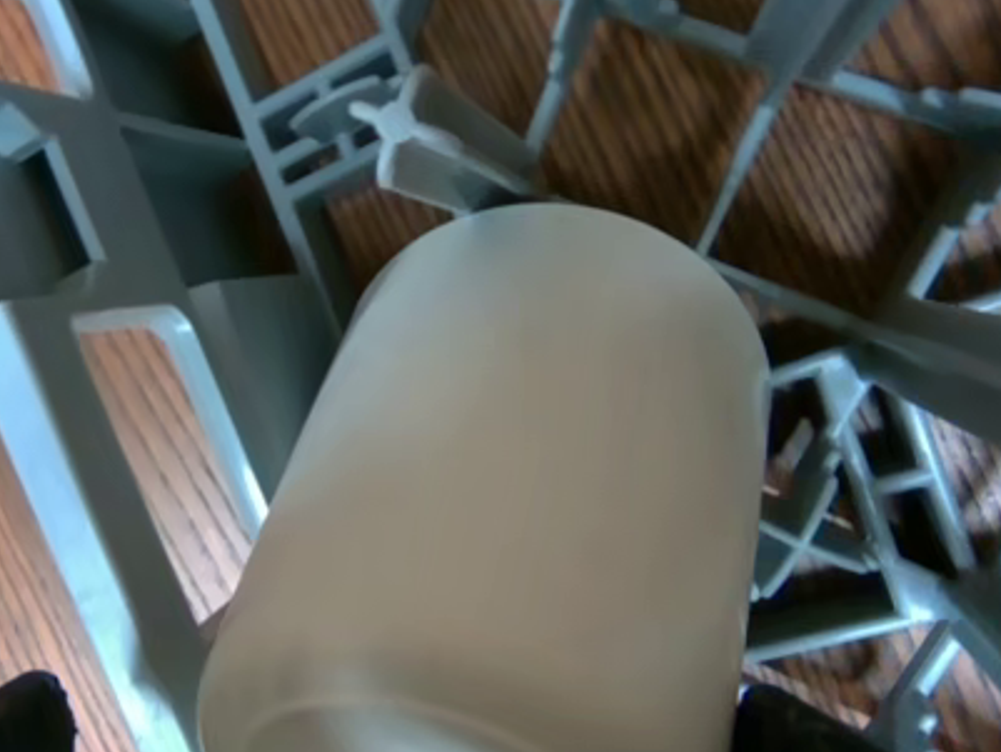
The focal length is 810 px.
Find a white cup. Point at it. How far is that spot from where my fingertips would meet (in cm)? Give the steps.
Where the fingertips would meet: at (394, 720), depth ≈ 9.5 cm
White cup: at (468, 690), depth ≈ 7.6 cm
Ahead = object depth - fingertip depth = 7.6 - 9.5 = -1.9 cm
Right of the fingertips ≈ 0.7 cm
Down from the fingertips ≈ -0.9 cm
Straight-line distance = √(ahead² + right² + down²) = √((-1.9)² + 0.7² + (-0.9)²) = 2.2 cm
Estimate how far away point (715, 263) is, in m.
0.16
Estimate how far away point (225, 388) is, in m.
0.14
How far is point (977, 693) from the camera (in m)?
0.16
